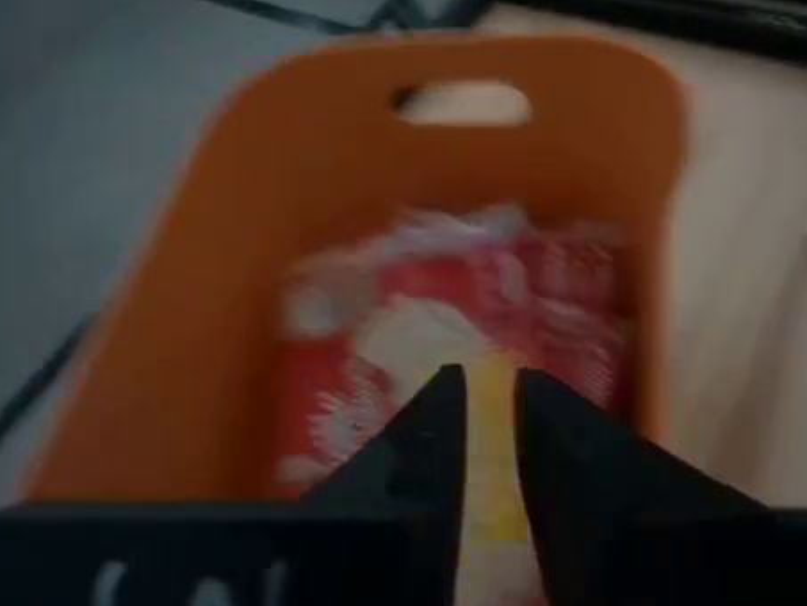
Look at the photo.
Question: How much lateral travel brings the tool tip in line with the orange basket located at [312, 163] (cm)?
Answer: left 7.5 cm

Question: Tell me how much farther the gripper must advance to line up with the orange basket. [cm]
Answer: approximately 18.7 cm

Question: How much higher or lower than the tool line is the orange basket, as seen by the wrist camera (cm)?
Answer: up 2.0 cm

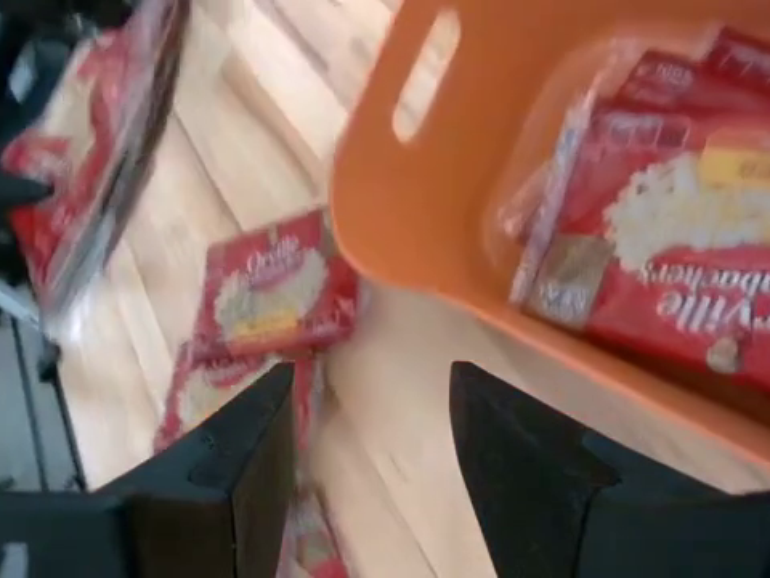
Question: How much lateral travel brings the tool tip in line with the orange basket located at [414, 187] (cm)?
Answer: right 3.1 cm

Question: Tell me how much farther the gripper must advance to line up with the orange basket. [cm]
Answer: approximately 16.7 cm

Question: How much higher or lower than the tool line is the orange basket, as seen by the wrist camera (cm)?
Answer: up 1.3 cm

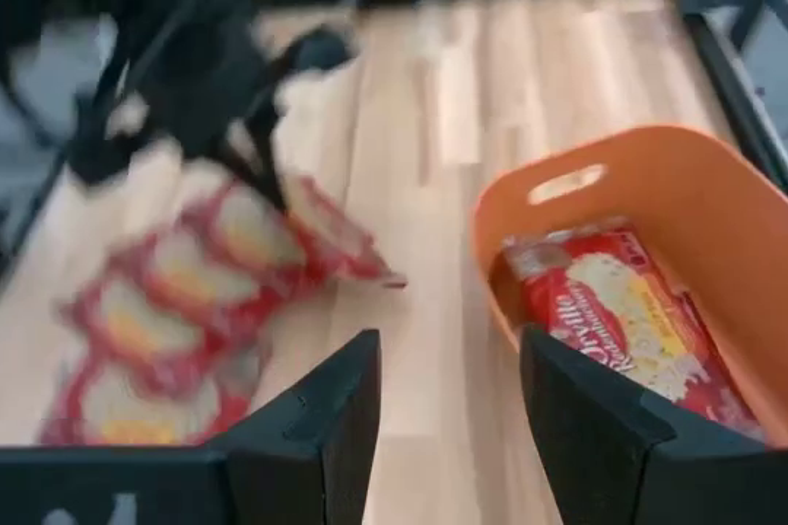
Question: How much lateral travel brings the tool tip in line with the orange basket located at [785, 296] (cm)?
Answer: right 23.0 cm

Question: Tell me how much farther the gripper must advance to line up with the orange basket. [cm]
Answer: approximately 18.0 cm

